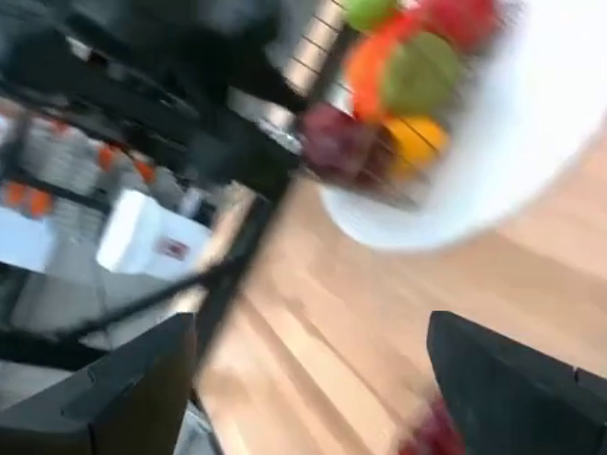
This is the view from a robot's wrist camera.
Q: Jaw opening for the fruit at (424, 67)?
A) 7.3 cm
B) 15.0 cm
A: A) 7.3 cm
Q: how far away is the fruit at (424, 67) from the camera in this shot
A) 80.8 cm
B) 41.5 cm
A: B) 41.5 cm
